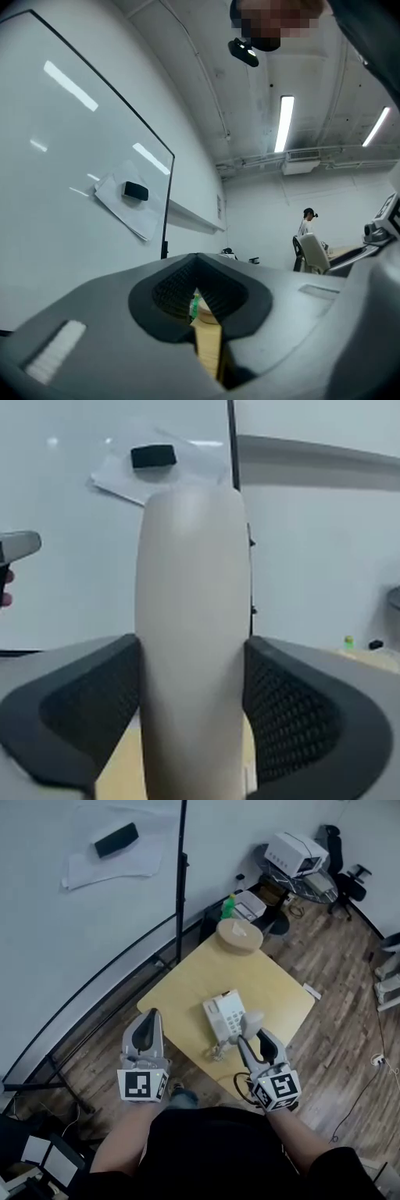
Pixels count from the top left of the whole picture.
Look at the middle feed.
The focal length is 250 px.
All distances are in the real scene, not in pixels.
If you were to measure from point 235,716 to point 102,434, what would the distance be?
67.5 centimetres

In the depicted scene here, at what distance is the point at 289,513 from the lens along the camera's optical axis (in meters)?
1.06

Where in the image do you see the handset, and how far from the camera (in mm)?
(193, 654), 101 mm

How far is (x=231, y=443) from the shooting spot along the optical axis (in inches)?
24.31

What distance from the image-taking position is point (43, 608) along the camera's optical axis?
1.952 ft

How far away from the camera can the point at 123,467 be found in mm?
557

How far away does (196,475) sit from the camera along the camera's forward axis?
613 mm

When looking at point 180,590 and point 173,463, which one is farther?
point 173,463

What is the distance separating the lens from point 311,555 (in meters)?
1.15

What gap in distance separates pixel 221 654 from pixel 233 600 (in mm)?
22

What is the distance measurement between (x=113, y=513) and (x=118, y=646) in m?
0.57

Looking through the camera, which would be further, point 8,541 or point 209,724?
point 8,541

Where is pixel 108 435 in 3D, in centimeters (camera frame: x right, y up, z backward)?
(-24.1, 40.8, -52.6)

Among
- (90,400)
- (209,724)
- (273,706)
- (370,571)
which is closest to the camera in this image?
(273,706)

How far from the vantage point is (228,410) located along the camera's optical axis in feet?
1.94

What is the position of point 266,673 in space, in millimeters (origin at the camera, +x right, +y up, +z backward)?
(23, -26, -90)

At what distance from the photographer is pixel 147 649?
10.5 cm

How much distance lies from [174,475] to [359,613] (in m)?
1.29
